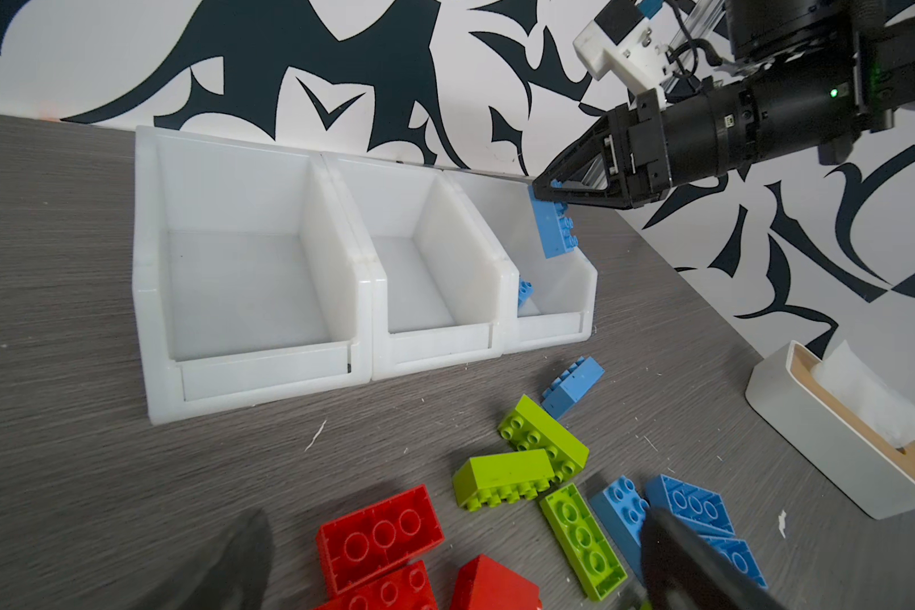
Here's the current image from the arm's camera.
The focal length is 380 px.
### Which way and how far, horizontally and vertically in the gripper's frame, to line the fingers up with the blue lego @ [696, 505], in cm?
20.8 centimeters right / 19.0 centimeters down

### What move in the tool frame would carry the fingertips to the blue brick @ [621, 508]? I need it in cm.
13.0 centimeters right / 16.4 centimeters down / 13.3 centimeters forward

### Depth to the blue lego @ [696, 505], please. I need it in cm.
Approx. 31.9 centimeters

